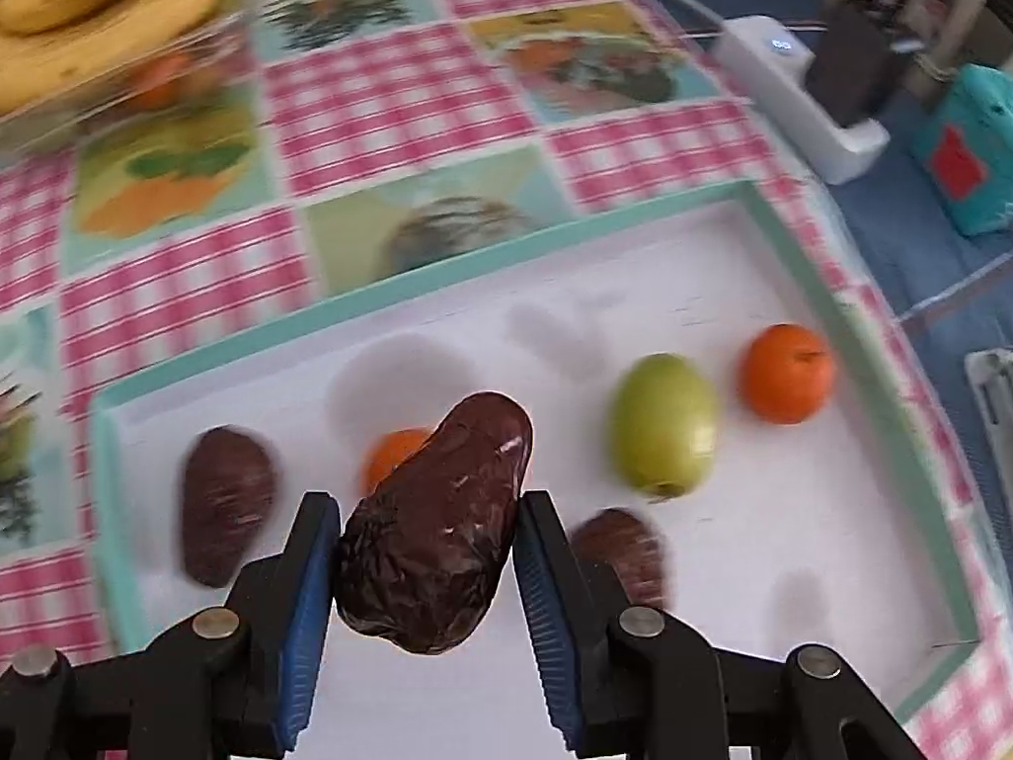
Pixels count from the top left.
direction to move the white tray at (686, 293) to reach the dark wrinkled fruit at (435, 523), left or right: left
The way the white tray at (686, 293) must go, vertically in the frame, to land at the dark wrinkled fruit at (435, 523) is down.
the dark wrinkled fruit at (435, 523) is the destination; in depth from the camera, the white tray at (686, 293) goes closer
